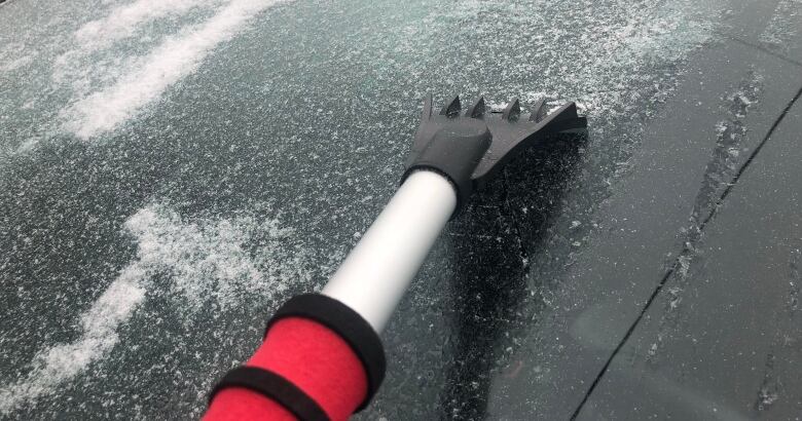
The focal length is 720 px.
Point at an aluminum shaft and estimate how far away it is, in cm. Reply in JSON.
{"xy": [394, 249], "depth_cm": 31.2}
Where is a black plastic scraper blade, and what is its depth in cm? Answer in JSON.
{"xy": [482, 139], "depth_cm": 37.4}
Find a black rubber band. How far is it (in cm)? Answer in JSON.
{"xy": [343, 330], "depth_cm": 26.7}
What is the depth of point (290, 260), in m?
0.40
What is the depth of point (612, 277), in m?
0.36
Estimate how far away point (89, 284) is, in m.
0.42
